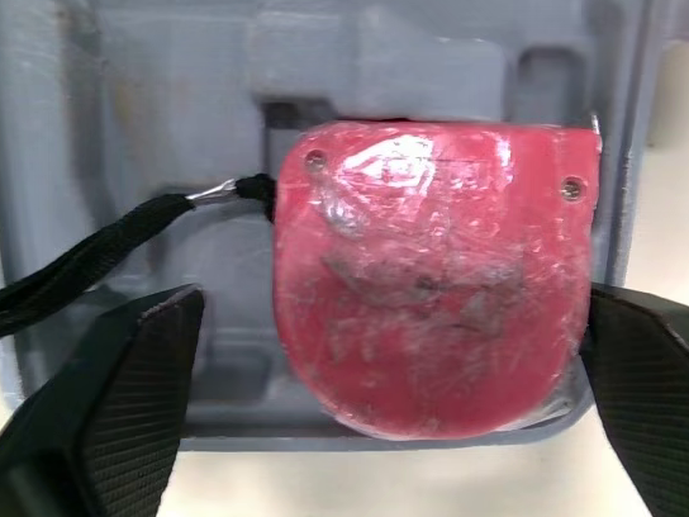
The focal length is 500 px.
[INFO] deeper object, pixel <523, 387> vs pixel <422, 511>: Pixel <422, 511>
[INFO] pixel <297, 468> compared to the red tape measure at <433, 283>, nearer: The red tape measure at <433, 283>
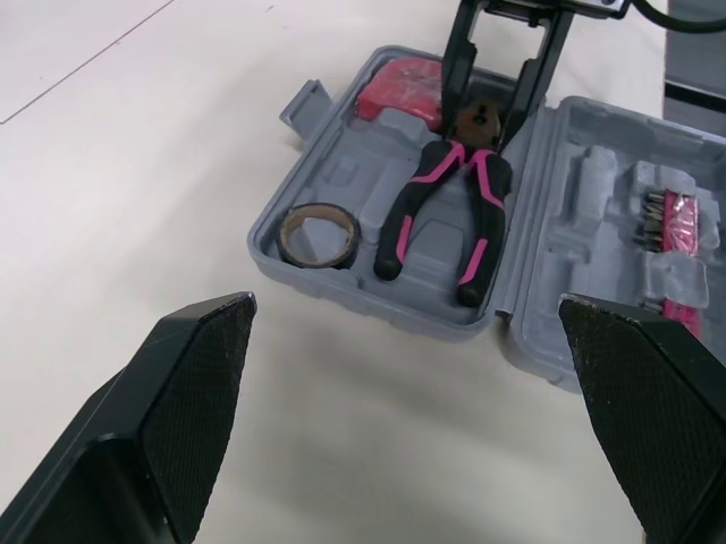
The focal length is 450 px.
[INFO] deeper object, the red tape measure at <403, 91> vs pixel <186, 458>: The red tape measure at <403, 91>
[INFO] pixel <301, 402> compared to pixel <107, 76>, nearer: Pixel <301, 402>
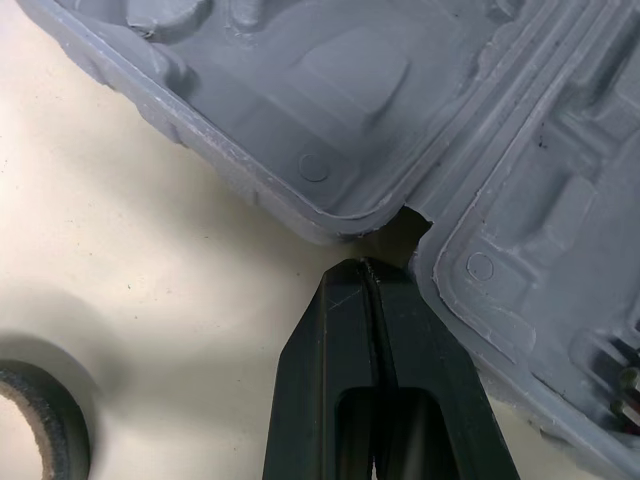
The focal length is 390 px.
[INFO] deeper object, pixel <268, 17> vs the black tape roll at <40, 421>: Pixel <268, 17>
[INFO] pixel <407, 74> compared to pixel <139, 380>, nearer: Pixel <139, 380>
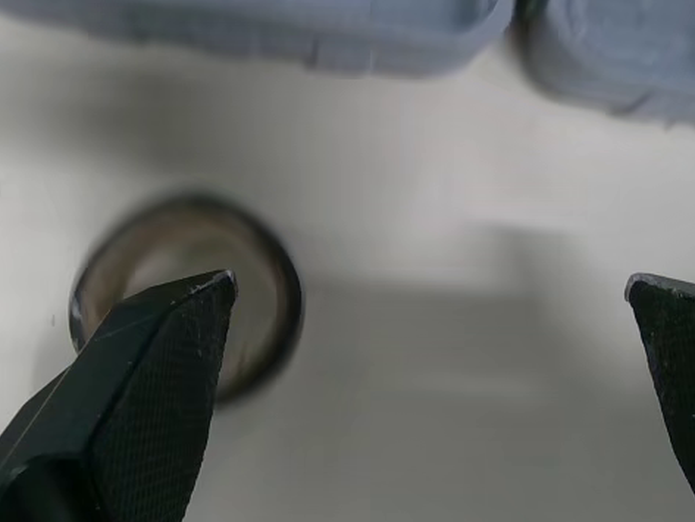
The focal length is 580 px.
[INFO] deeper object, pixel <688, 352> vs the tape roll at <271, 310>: The tape roll at <271, 310>
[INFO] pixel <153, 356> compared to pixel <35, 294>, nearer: Pixel <153, 356>
